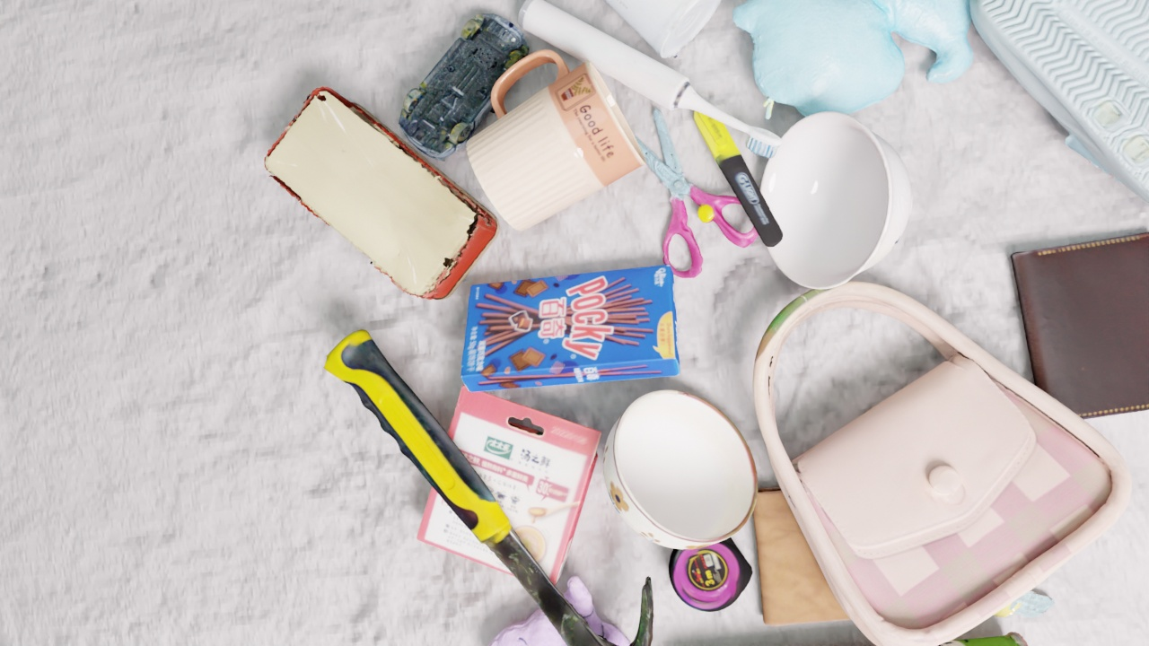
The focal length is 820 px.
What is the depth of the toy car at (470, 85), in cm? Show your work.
Edge pixels: (513, 24), (413, 145)
Real span ~ 12.1 cm
Span in pixels = sqrt((513 - 413)**2 + (145 - 24)**2) = 157 px
Depth = focal length * real span / span in pixels = 820 * 12.1 / 157 = 63.2 cm
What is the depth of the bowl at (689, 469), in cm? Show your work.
Edge pixels: (679, 391), (679, 549)
Real span ~ 11.4 cm
Span in pixels = 549 - 391 = 158 px
Depth = focal length * real span / span in pixels = 820 * 11.4 / 158 = 59.2 cm
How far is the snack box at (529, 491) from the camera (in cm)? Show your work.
Edge pixels: (535, 409), (485, 565)
Real span ~ 12.6 cm
Span in pixels = sqrt((535 - 485)**2 + (565 - 409)**2) = 164 px
Depth = focal length * real span / span in pixels = 820 * 12.6 / 164 = 63.0 cm
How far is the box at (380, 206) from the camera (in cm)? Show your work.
Edge pixels: (290, 121), (469, 268)
Real span ~ 17.6 cm
Span in pixels = sqrt((469 - 290)**2 + (268 - 121)**2) = 232 px
Depth = focal length * real span / span in pixels = 820 * 17.6 / 232 = 62.2 cm
